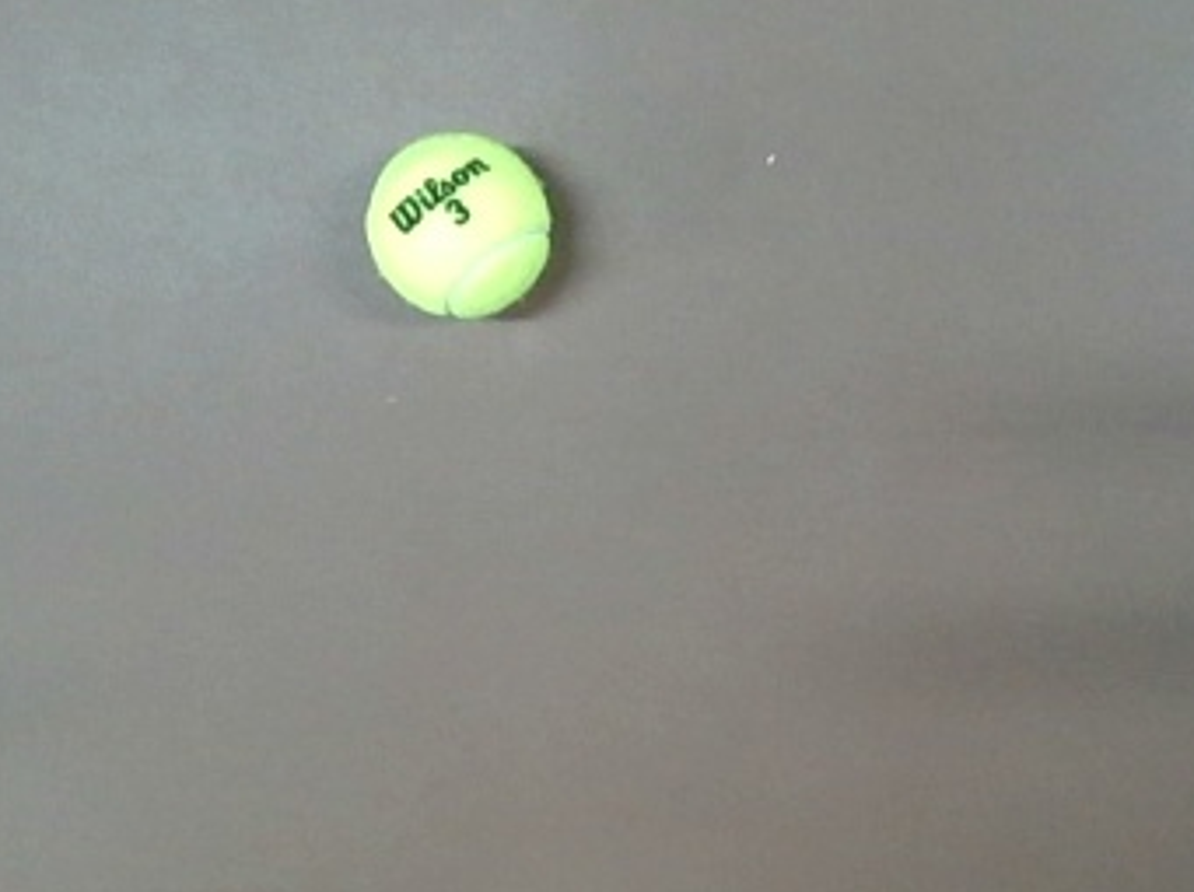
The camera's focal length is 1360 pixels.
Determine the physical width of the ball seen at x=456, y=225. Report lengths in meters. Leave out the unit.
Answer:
0.068
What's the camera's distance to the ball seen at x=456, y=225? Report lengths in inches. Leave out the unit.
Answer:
19.3
